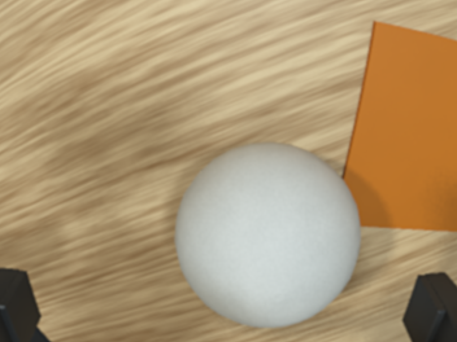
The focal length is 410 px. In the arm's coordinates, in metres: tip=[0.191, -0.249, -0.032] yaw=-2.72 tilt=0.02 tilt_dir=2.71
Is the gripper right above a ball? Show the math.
Ball: pixel (268, 235)
Going straight down, the gripper lands at: (221, 263)
Error right in the picture ≈ 0.013 m
Error up in the picture ≈ 0.010 m
Picture right, in the arm's axes = (cos(yaw), sin(yaw)) = (cos(-2.72), sin(-2.72)) = (-0.912, -0.409)
Picture up, in the arm's axes = (-sin(yaw), cos(yaw)) = (0.409, -0.912)
Move = error right × picture right + error up × picture up = 0.013 × (-0.912, -0.409) + 0.010 × (0.409, -0.912) = (-0.008, -0.014) m
Goal = tip + move = (0.191, -0.249) + (-0.008, -0.014) = (0.183, -0.263) m
Length of the move = √((-0.008)² + (-0.014)²) = 0.016 m
Lined up (within 0.02 m)? 0.016 < 0.02, so yes
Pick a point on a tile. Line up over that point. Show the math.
Tile: pixel (435, 131)
Going straight down, the gripper lands at: (221, 263)
Error right in the picture ≈ 0.093 m
Error up in the picture ≈ 0.022 m
Picture right, in the arm's axes = (cos(yaw), sin(yaw)) = (cos(-2.72), sin(-2.72)) = (-0.912, -0.409)
Picture up, in the arm's axes = (-sin(yaw), cos(yaw)) = (0.409, -0.912)
Move = error right × picture right + error up × picture up = 0.093 × (-0.912, -0.409) + 0.022 × (0.409, -0.912) = (-0.076, -0.058) m
Goal = tip + move = (0.191, -0.249) + (-0.076, -0.058) = (0.115, -0.307) m
Length of the move = √((-0.076)² + (-0.058)²) = 0.096 m
Lined up before the move (within 0.02 m)? 0.096 ≥ 0.02, so no
